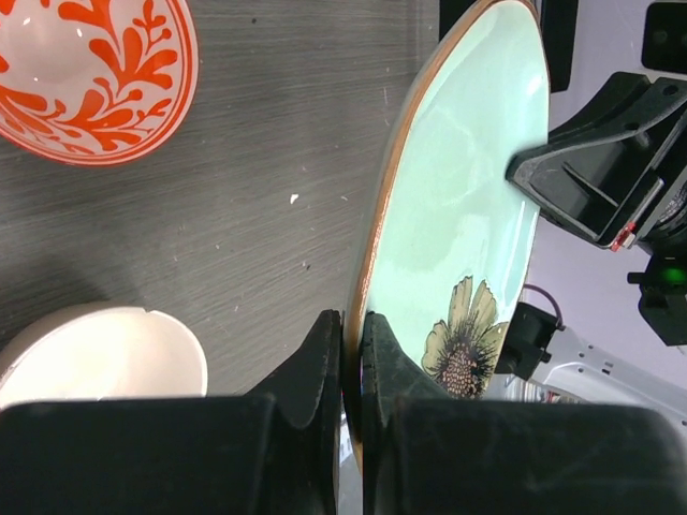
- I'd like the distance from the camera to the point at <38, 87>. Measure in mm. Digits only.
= 238
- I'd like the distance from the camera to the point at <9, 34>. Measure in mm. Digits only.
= 226
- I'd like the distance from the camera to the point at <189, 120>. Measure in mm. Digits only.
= 318
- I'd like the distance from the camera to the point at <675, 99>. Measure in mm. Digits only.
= 246
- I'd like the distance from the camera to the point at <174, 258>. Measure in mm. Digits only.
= 331
